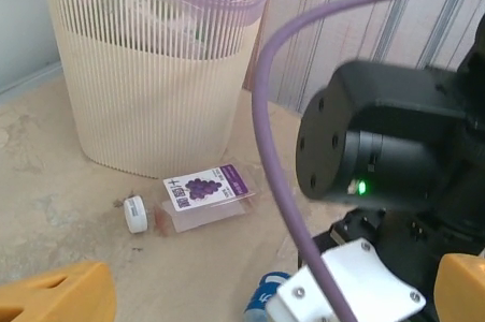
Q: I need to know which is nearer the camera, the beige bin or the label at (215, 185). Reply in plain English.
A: The beige bin is closer.
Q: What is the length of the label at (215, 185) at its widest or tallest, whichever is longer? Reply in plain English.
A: It comes to about 9.1 cm.
